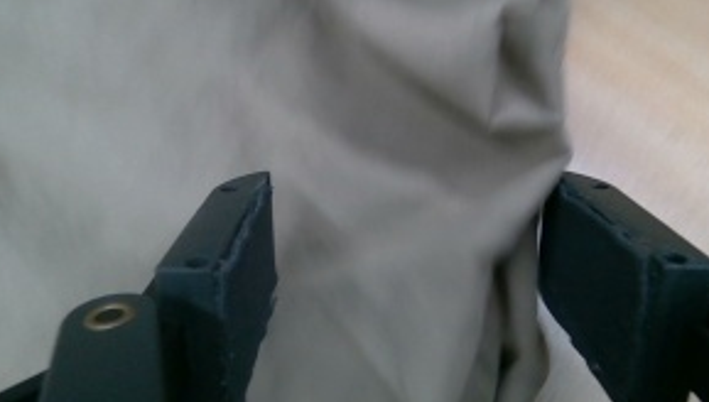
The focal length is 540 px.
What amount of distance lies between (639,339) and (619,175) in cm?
7.1

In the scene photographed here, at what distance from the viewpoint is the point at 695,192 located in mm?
128

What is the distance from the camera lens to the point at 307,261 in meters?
0.10

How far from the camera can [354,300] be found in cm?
9.9

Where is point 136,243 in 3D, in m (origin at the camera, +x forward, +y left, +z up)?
(0.105, 0.042, -0.008)

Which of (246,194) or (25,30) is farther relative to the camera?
(25,30)

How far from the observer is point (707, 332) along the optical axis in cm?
6.6

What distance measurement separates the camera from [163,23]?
131 millimetres

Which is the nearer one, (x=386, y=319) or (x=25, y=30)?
(x=386, y=319)

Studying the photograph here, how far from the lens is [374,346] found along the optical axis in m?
0.10

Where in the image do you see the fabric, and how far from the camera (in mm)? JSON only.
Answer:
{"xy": [87, 62], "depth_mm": 126}

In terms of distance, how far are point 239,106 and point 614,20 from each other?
0.10 metres

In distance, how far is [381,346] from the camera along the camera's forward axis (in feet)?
0.31

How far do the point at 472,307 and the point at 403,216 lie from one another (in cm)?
2.1

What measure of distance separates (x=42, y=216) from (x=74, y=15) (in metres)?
0.06

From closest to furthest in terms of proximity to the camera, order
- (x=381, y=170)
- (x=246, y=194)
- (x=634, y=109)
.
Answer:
(x=246, y=194)
(x=381, y=170)
(x=634, y=109)

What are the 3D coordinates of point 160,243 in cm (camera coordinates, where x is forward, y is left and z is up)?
(10.4, 3.7, -0.8)

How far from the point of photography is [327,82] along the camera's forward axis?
120 millimetres
